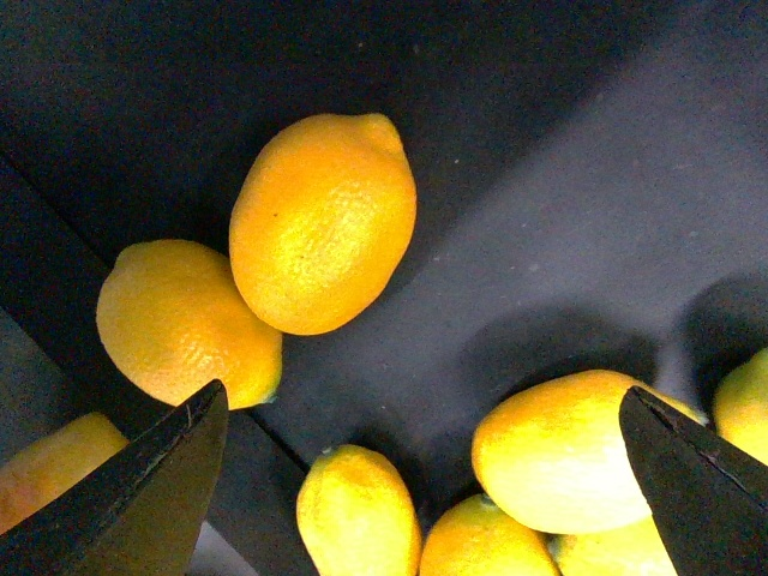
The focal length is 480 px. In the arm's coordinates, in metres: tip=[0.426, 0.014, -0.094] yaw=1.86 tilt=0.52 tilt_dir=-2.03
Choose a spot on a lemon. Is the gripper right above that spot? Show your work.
Lemon: pixel (358, 527)
Where the gripper would land: (503, 305)
Offset right in the image ≈ -0.051 m
Offset up in the image ≈ -0.097 m
Image right, in the arm's axes = (cos(yaw), sin(yaw)) = (cos(1.86), sin(1.86)) = (-0.285, 0.958)
Image up, in the arm's axes = (-sin(yaw), cos(yaw)) = (-0.958, -0.285)
Move = offset right · image right + offset up · image up = -0.051 · (-0.285, 0.958) + (-0.097) · (-0.958, -0.285) = (0.107, -0.021) m
Goal = tip + move = (0.426, 0.014) + (0.107, -0.021) = (0.533, -0.007) m
Length of the move = √(0.107² + (-0.021)²) = 0.109 m
Lined up (within 0.02 m)? 0.109 ≥ 0.02, so no
